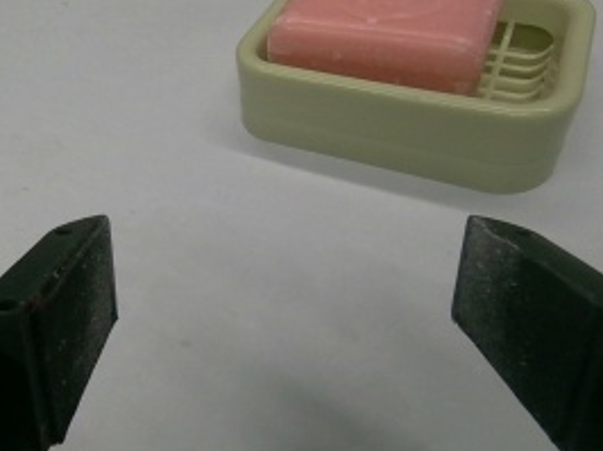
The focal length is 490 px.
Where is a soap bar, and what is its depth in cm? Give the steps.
Location: (391, 26)
Opposite edges: (286, 7), (490, 38)
Span in pixels = sqrt((490 - 286)^2 + (38 - 7)^2) = 206 px
Physical span: about 7.2 cm
Depth = focal length * physical span / span in pixels = 490 * 7.2 / 206 = 17.1 cm
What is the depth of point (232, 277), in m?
0.167
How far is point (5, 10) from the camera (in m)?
0.323
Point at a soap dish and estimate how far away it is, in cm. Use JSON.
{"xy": [479, 141], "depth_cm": 16.1}
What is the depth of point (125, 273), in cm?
17.5
